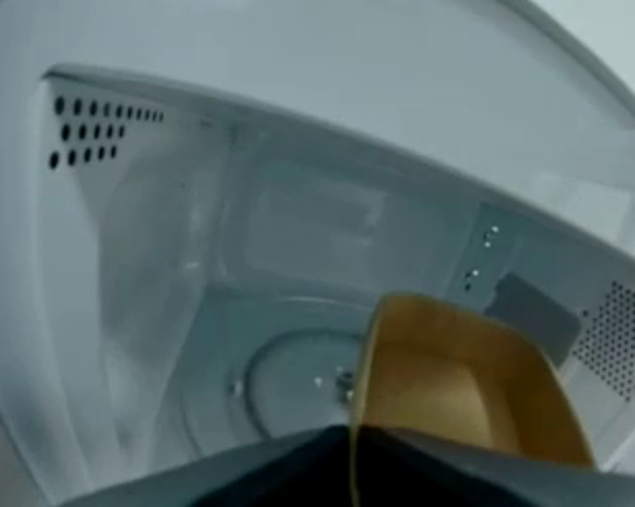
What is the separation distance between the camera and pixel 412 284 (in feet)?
1.293

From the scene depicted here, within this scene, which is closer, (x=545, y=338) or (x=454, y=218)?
(x=545, y=338)

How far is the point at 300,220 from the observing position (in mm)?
359

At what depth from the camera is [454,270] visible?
1.269 ft

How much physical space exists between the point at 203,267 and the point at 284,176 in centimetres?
13.3

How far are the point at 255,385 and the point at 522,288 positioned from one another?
266 mm

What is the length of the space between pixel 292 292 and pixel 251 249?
0.236ft

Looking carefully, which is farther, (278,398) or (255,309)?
(255,309)

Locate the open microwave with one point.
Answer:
[131, 296]

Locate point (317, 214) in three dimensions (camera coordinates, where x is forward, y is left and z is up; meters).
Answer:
(0.361, 0.000, 0.046)

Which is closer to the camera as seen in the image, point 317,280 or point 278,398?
point 278,398

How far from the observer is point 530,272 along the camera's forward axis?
0.266 metres

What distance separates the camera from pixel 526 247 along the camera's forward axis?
0.917 feet

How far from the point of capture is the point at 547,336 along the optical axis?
229 mm

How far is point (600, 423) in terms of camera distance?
0.157 m

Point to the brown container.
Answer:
(472, 381)

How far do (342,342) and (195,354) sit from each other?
0.146 metres

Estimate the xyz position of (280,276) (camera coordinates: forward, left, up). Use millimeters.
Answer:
(369, 44, -27)

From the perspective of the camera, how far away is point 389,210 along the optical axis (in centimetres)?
37.2
